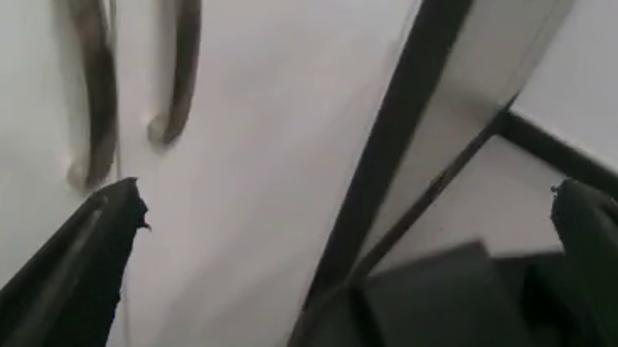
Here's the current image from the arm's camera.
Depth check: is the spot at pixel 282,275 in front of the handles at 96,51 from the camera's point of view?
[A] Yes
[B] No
B

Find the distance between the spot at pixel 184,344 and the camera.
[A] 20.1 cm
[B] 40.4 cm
B

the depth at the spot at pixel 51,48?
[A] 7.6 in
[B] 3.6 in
A

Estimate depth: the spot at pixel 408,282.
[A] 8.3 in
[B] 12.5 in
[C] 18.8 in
B

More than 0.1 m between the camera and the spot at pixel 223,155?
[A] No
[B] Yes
B

